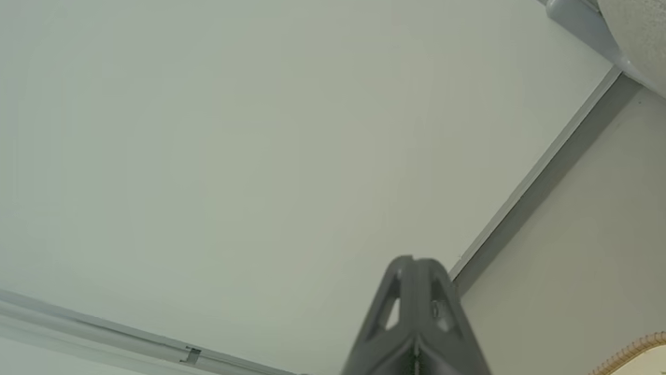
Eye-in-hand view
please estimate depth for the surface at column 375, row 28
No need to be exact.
around 76cm

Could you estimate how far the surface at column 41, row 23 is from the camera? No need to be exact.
around 79cm

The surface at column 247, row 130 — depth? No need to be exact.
around 85cm

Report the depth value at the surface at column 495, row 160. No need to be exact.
around 84cm

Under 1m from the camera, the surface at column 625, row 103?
yes

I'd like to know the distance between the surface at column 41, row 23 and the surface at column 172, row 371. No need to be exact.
around 69cm

